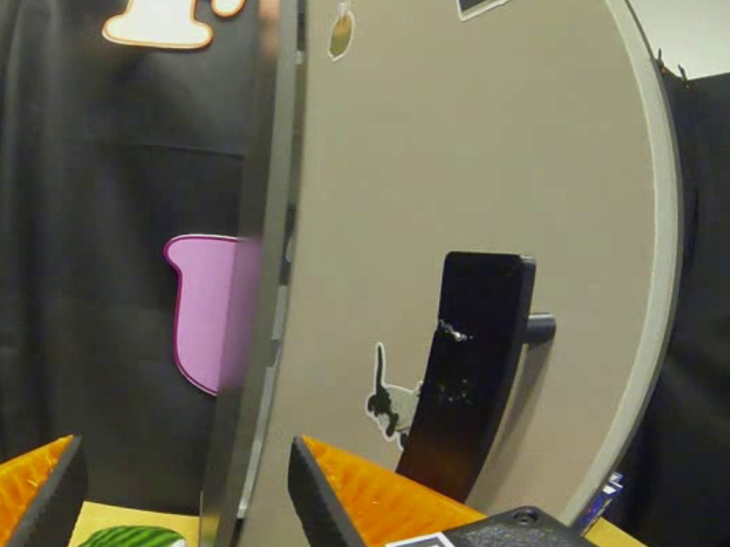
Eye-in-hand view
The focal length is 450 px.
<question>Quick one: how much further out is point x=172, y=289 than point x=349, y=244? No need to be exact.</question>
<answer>Point x=172, y=289 is farther by 373 millimetres.</answer>
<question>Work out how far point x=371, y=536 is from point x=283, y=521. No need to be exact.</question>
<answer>roughly 217 millimetres</answer>
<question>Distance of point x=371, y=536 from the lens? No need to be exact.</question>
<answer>The depth is 88 millimetres.</answer>
